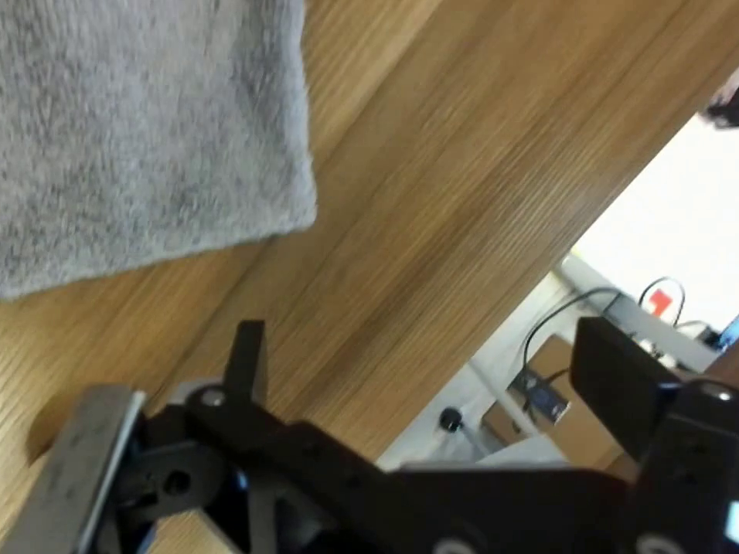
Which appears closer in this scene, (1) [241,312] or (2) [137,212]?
(2) [137,212]

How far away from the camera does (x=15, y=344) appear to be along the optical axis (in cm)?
20.7

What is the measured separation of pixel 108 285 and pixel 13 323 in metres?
0.036

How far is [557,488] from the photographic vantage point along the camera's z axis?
0.092m

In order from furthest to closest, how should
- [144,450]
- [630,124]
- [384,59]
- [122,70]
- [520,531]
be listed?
[630,124] → [384,59] → [122,70] → [144,450] → [520,531]

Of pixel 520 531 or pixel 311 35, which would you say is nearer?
pixel 520 531

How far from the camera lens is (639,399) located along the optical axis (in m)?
0.133

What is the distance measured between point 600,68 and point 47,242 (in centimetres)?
24.4

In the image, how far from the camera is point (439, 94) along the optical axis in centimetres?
23.9

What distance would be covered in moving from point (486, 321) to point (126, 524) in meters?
0.242

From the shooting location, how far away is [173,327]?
0.233m

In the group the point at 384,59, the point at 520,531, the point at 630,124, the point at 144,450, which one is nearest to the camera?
the point at 520,531

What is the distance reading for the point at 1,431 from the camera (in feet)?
0.724

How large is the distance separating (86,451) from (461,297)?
22.8 centimetres

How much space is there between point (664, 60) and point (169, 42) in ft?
0.758

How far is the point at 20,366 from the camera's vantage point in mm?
212

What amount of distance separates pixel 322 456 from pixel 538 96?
0.219 m

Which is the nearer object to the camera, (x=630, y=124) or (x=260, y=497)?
(x=260, y=497)

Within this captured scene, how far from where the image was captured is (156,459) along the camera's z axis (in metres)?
0.101

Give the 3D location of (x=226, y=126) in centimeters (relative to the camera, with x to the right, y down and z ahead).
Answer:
(-5.1, -5.4, 19.9)

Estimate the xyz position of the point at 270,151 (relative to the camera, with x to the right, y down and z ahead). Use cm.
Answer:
(-3.8, -4.8, 21.6)

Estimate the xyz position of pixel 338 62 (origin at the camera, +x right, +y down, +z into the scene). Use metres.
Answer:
(-0.012, -0.081, 0.213)

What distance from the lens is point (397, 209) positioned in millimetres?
256
